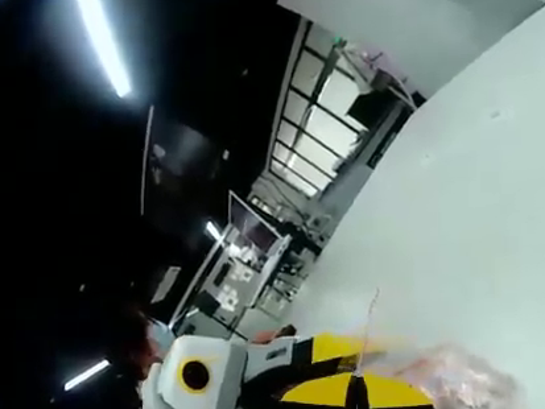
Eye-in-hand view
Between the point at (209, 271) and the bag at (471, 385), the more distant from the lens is the point at (209, 271).
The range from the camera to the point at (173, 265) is 5.36m.
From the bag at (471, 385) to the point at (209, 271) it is 5.68m.
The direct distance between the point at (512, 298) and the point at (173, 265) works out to 5.79m.
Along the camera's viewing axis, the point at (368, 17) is 2.20m out.
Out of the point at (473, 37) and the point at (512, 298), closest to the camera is the point at (512, 298).
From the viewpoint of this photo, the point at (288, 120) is 5.08m away.
